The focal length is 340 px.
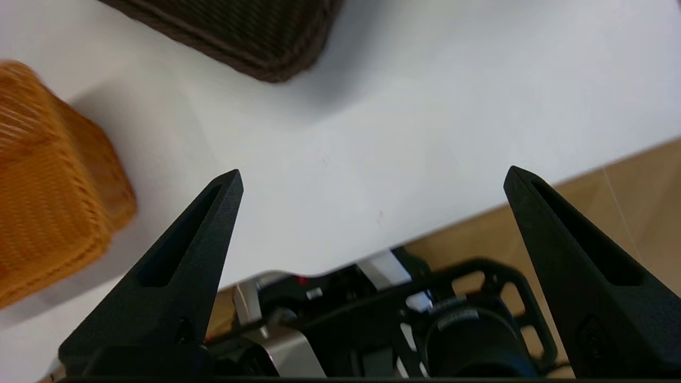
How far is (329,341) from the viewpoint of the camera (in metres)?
0.360

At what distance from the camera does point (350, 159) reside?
0.358 meters

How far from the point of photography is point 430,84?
341 millimetres

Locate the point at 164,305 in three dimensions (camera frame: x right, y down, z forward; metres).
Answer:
(-0.037, 0.023, 0.071)

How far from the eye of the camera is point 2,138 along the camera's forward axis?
37.0cm

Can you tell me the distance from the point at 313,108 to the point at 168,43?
0.580 feet

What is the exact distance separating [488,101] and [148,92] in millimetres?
362

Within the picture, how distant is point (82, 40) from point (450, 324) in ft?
1.619

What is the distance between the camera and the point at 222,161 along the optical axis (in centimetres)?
37.5

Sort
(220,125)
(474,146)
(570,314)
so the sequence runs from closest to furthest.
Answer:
(570,314)
(474,146)
(220,125)

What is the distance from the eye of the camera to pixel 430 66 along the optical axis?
0.340 m

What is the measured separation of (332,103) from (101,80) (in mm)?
265

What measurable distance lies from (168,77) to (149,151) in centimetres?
8.5

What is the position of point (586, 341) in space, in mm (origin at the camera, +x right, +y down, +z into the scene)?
(58, 35, 81)

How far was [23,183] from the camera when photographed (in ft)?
1.299

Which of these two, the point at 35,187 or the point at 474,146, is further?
the point at 35,187

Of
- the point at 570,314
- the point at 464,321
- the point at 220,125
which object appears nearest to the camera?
the point at 570,314

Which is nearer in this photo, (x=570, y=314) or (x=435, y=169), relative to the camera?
(x=570, y=314)

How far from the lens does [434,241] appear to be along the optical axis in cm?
35.3

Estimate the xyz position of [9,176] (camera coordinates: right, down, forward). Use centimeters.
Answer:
(-38.4, -2.0, 39.6)

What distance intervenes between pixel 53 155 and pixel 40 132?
2.8cm

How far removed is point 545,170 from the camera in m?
0.333

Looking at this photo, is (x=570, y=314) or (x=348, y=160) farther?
(x=348, y=160)
